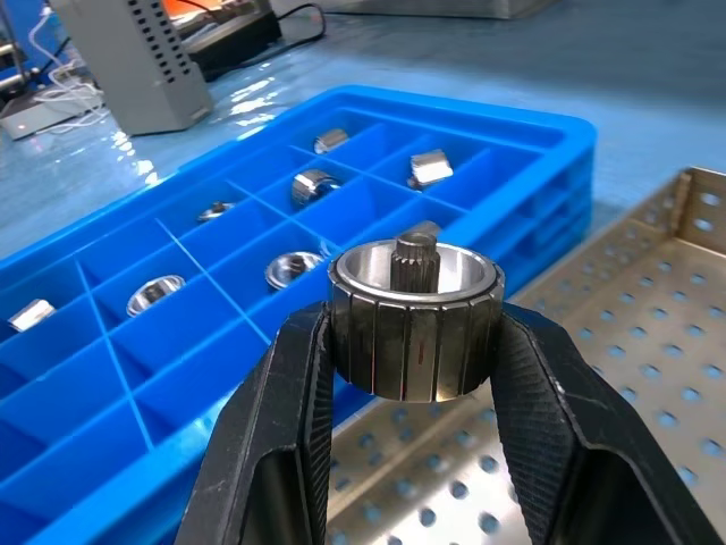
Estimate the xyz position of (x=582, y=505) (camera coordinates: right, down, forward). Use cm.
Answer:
(3.1, 3.1, 6.2)

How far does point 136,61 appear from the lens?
0.550m

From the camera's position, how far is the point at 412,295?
3.12 inches

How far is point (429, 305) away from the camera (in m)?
0.077

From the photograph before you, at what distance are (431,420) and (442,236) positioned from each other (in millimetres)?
74

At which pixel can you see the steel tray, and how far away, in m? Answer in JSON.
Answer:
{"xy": [669, 375], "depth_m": 0.174}

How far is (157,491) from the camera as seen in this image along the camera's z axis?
12.9 cm

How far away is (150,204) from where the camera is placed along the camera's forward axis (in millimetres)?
305

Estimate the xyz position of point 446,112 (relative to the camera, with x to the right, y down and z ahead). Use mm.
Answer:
(56, -102, 276)

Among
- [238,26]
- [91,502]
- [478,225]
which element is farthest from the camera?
[238,26]

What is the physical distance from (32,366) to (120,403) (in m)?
0.106

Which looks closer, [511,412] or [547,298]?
[511,412]

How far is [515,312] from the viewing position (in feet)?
0.287

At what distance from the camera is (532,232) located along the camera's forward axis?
0.201 m

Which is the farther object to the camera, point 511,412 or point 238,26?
point 238,26

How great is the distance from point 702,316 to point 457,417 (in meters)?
0.113

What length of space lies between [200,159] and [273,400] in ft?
0.965

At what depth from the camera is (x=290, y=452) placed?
0.058m
